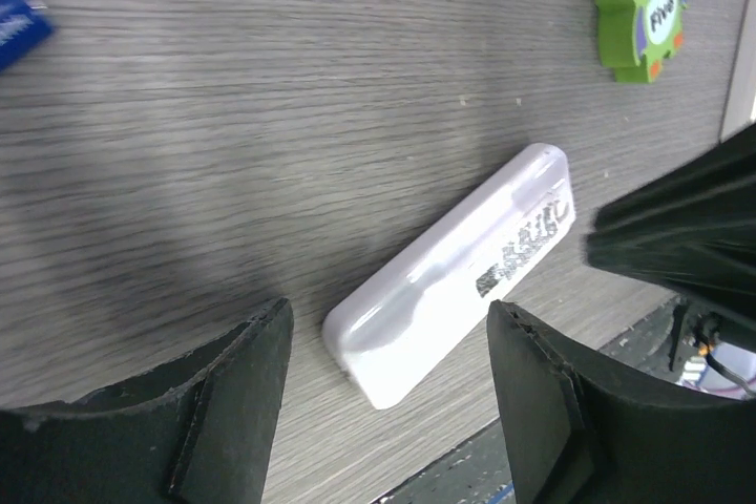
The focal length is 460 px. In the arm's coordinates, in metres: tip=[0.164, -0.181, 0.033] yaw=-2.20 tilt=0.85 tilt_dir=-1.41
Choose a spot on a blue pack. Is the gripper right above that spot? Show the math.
Blue pack: at (4, 26)
Spot straight below the gripper: (378, 300)
Offset right in the picture: about -0.084 m
Offset up in the picture: about 0.078 m
Picture right, in the arm's axes = (cos(yaw), sin(yaw)) = (cos(-2.20), sin(-2.20)) = (-0.589, -0.808)
Picture up, in the arm's axes = (-sin(yaw), cos(yaw)) = (0.808, -0.589)
Move = offset right * picture right + offset up * picture up = -0.084 * (-0.589, -0.808) + 0.078 * (0.808, -0.589) = (0.113, 0.022) m
Goal = tip + move = (0.164, -0.181) + (0.113, 0.022) = (0.277, -0.159) m
Length of the move = sqrt(0.113^2 + 0.022^2) = 0.115 m
Lined up (within 0.02 m)? 0.115 >= 0.02, so no
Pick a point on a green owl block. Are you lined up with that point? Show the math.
Green owl block: at (642, 23)
Spot straight below the gripper: (378, 300)
Offset right in the picture: about 0.147 m
Offset up in the picture: about 0.102 m
Picture right, in the arm's axes = (cos(yaw), sin(yaw)) = (cos(-2.20), sin(-2.20)) = (-0.589, -0.808)
Picture up, in the arm's axes = (-sin(yaw), cos(yaw)) = (0.808, -0.589)
Move = offset right * picture right + offset up * picture up = 0.147 * (-0.589, -0.808) + 0.102 * (0.808, -0.589) = (-0.004, -0.179) m
Goal = tip + move = (0.164, -0.181) + (-0.004, -0.179) = (0.160, -0.360) m
Length of the move = sqrt((-0.004)^2 + (-0.179)^2) = 0.179 m
Lined up (within 0.02 m)? 0.179 >= 0.02, so no
